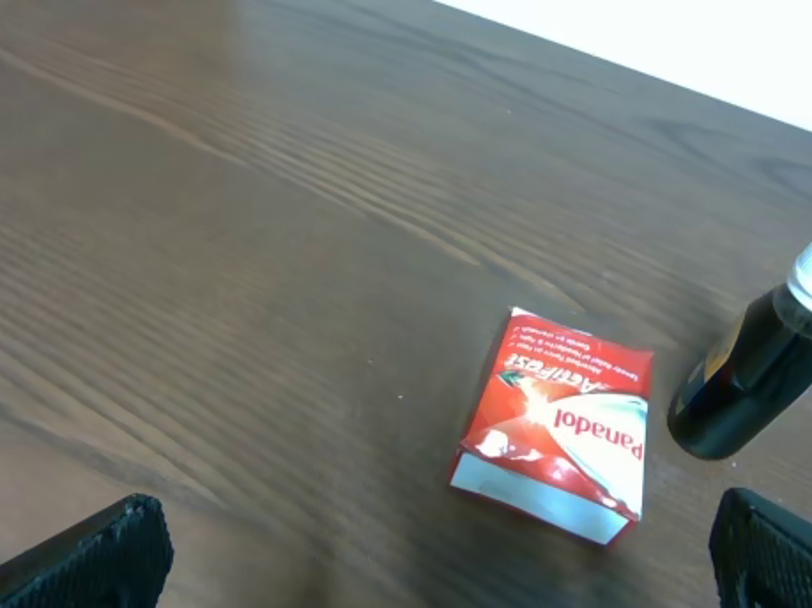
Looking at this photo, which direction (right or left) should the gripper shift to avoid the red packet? left
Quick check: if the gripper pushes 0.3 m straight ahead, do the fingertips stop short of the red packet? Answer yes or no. no
